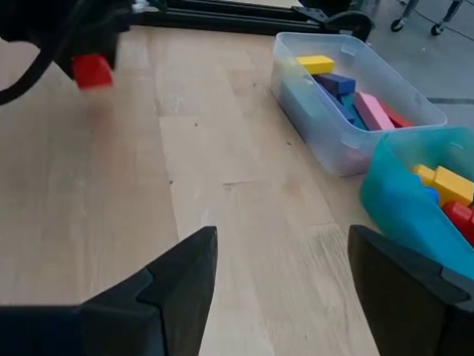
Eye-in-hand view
Am I, at my fingertips, closer than 160 mm to the yellow brick at [456, 189]?
A: Yes
B: No
B
Please say if the yellow block at [317, 64] is on the left or right of the tool.
A: right
B: left
A
Forward gap along the approach axis between gripper tips and the teal bin at [407, 215]?
A: 86 mm
B: 400 mm
C: 240 mm
D: 144 mm
D
